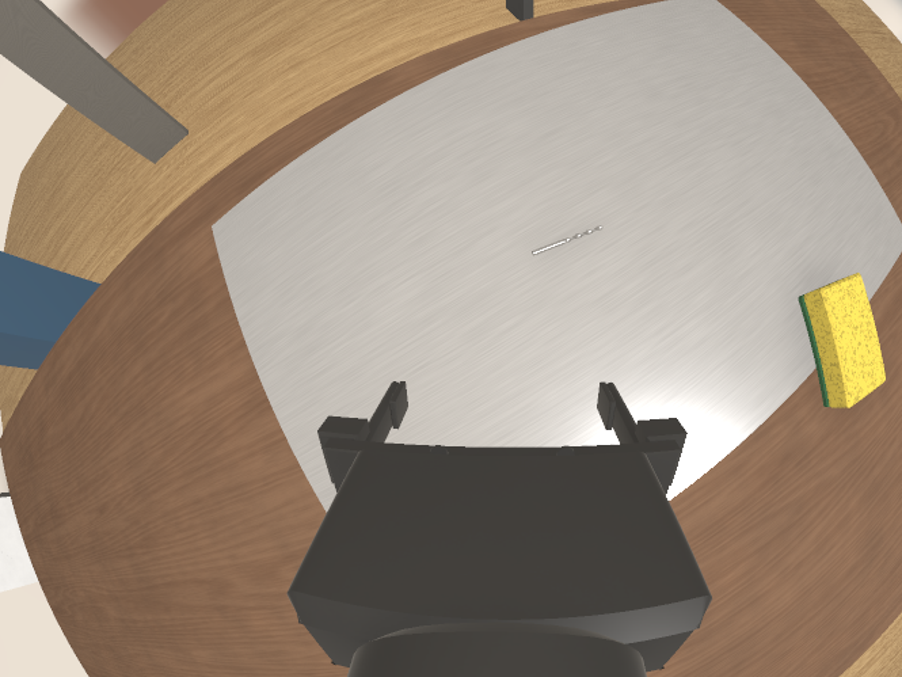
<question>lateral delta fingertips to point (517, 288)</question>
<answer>0.9 centimeters to the right.</answer>
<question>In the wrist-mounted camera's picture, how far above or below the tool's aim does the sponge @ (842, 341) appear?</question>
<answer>0.6 centimeters up.</answer>
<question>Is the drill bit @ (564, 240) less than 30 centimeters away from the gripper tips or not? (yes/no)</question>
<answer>Yes.</answer>
